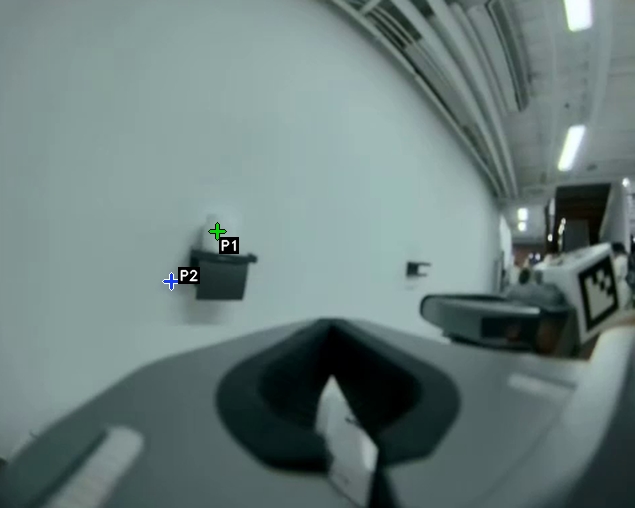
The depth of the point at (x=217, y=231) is 0.532m.
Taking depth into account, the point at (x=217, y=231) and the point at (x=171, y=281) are 0.193m apart.
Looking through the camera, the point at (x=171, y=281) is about 0.510m away.
